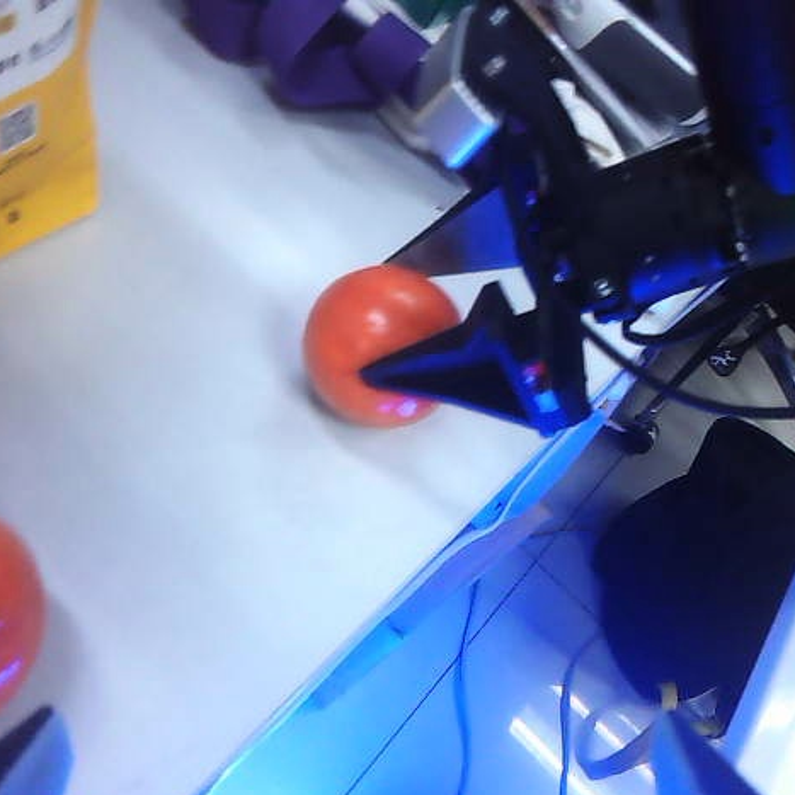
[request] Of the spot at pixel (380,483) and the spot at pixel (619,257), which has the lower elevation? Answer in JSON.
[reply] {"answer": "spot at pixel (380,483)"}
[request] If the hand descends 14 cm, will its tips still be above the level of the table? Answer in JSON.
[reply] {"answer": true}
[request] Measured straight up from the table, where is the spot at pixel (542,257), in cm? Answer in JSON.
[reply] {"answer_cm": 13.4}
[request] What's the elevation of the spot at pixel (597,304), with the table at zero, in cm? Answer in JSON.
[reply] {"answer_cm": 13.1}
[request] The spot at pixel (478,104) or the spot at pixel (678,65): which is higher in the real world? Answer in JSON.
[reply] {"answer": "spot at pixel (478,104)"}
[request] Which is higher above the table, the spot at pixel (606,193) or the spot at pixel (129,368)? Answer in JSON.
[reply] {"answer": "spot at pixel (606,193)"}
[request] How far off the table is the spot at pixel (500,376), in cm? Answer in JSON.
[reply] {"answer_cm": 10.1}
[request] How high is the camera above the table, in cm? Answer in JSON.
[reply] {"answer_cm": 32.2}
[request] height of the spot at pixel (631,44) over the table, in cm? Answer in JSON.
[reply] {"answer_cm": 8.1}
